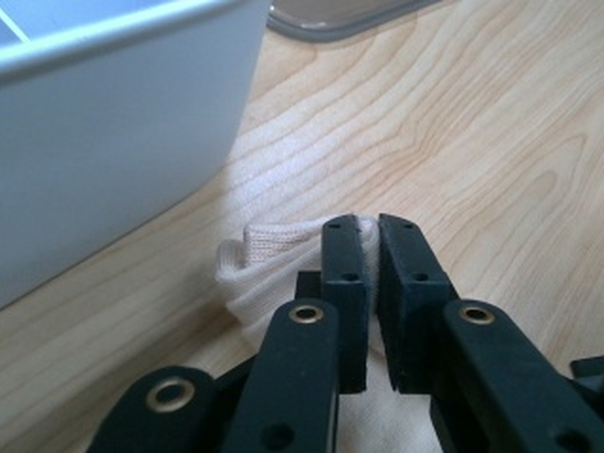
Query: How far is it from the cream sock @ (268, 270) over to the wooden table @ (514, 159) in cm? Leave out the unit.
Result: 15.3
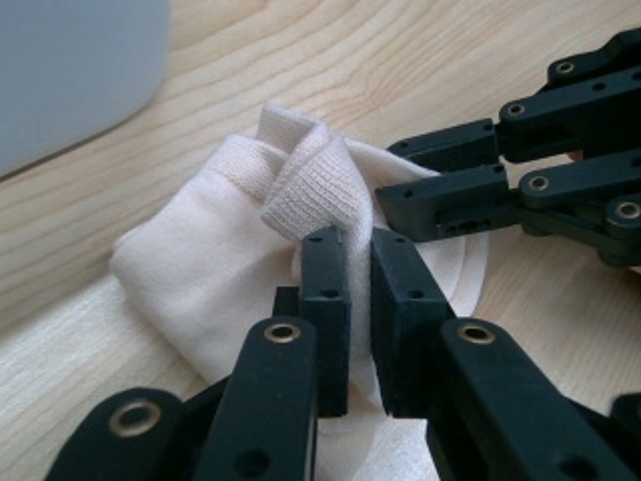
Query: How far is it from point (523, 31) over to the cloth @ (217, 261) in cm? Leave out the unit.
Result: 25.1
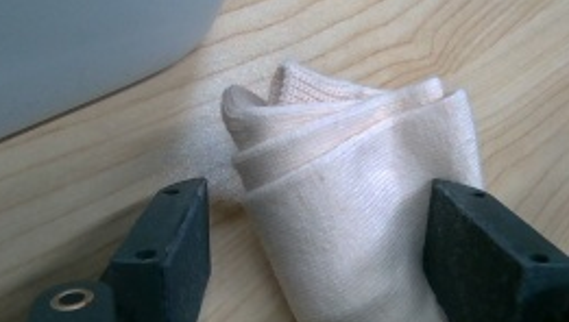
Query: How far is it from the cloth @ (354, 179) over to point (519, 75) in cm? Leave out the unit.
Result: 14.1
